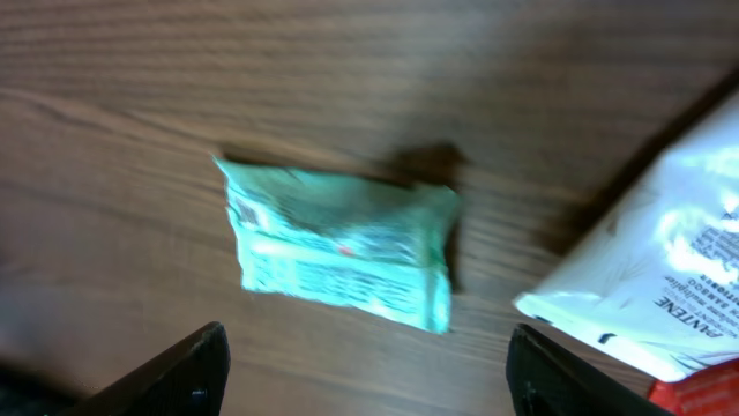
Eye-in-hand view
(1) how wide would u say the green packet is
(Unit: millimeters) Number only.
Solution: 64
(2) Give the depth of the green packet relative to the camera. (Unit: millimeters) Number only.
Solution: 165
